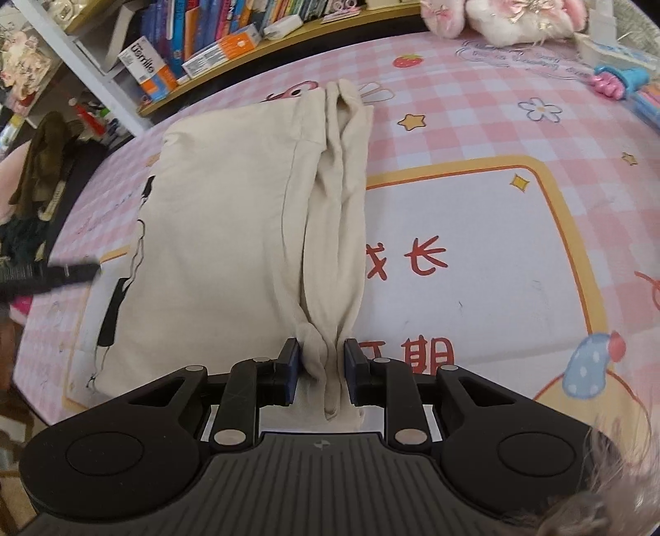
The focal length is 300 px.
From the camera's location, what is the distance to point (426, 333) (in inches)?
6.29

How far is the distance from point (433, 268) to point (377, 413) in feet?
0.296

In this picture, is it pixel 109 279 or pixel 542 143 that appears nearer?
pixel 542 143

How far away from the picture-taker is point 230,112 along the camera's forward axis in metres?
0.277

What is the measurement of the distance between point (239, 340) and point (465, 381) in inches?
5.02

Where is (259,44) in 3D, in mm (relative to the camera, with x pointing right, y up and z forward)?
(-105, 409, 429)

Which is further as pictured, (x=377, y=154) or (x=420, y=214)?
(x=377, y=154)

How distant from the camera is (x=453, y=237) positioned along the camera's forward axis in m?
0.179

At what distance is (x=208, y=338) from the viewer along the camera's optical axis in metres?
0.178

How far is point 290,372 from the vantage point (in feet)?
0.322

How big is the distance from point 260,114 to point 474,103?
0.203 m

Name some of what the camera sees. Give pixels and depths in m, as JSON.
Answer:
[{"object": "pink checked table cover", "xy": [474, 136], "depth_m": 0.209}, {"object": "bookshelf", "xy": [302, 38], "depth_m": 0.394}, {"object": "cream T-shirt", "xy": [231, 230], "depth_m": 0.207}]

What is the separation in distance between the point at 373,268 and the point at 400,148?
0.371ft

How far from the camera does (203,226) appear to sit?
21.9 centimetres

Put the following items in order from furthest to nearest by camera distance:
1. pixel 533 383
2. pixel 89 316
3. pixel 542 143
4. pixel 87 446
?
pixel 89 316
pixel 542 143
pixel 533 383
pixel 87 446

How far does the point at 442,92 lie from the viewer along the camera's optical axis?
0.249 meters

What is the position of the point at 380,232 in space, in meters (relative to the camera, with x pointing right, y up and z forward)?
(0.040, 0.028, 0.200)

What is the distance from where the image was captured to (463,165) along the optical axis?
0.659ft
